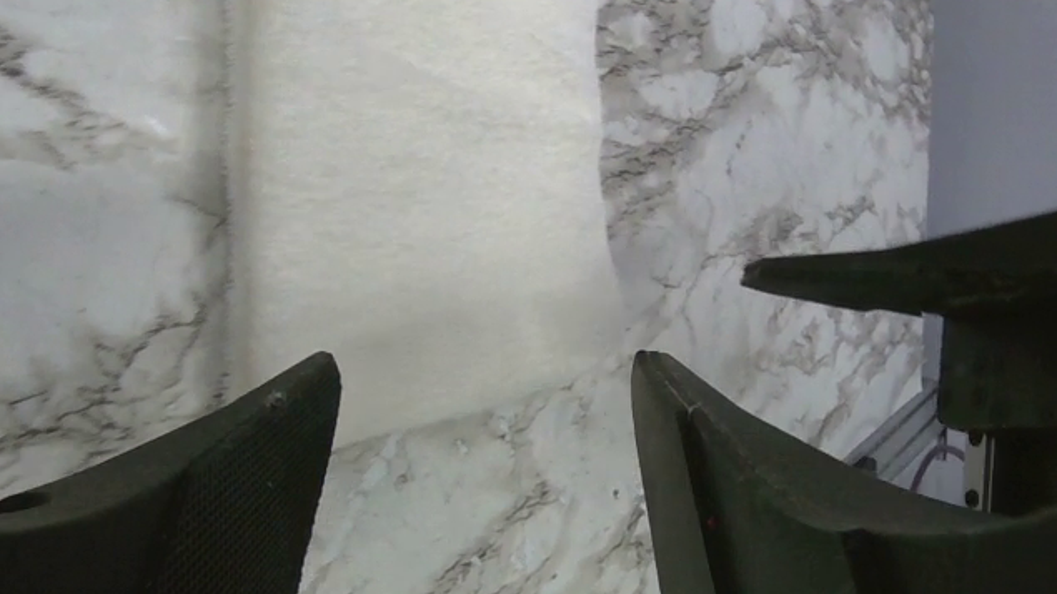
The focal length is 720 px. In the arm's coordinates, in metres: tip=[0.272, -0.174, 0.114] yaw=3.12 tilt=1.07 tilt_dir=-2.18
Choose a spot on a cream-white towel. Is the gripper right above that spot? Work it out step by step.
Cream-white towel: pixel (421, 252)
Spot straight below the gripper: (269, 326)
Gap right in the image ≈ 0.057 m
Gap up in the image ≈ 0.021 m
Image right, in the arm's axes = (cos(yaw), sin(yaw)) = (cos(3.12), sin(3.12)) = (-1.000, 0.022)
Image up, in the arm's axes = (-sin(yaw), cos(yaw)) = (-0.022, -1.000)
Move = gap right · image right + gap up · image up = 0.057 · (-1.000, 0.022) + 0.021 · (-0.022, -1.000) = (-0.057, -0.020) m
Goal = tip + move = (0.272, -0.174) + (-0.057, -0.020) = (0.215, -0.194) m
Length of the move = √((-0.057)² + (-0.020)²) = 0.060 m
Lined up (within 0.02 m)? 0.060 ≥ 0.02, so no
